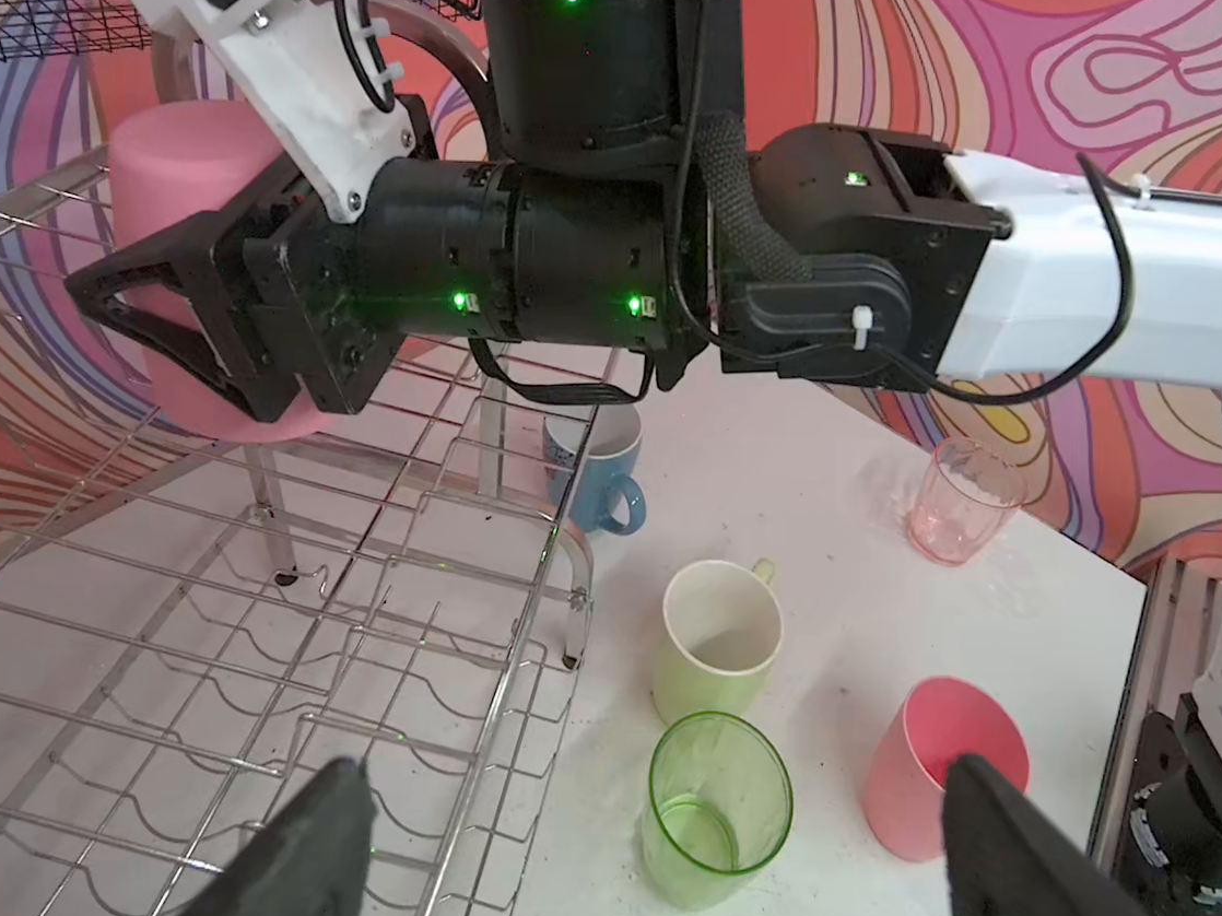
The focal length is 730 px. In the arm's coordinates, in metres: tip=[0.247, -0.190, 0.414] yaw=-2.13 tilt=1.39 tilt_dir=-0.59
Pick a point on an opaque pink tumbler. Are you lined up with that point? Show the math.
Opaque pink tumbler: pixel (176, 185)
Where the gripper would land if lowered straight down: below the image
Error right in the image ≈ -0.149 m
Error up in the image ≈ 0.180 m
Image right, in the arm's axes = (cos(yaw), sin(yaw)) = (cos(-2.13), sin(-2.13)) = (-0.531, -0.848)
Image up, in the arm's axes = (-sin(yaw), cos(yaw)) = (0.848, -0.531)
Move = error right × image right + error up × image up = -0.149 × (-0.531, -0.848) + 0.180 × (0.848, -0.531) = (0.232, 0.031) m
New position = tip + move = (0.247, -0.190) + (0.232, 0.031) = (0.479, -0.159) m
Length of the move = √(0.232² + 0.031²) = 0.234 m
Lined up (within 0.02 m)? 0.234 ≥ 0.02, so no
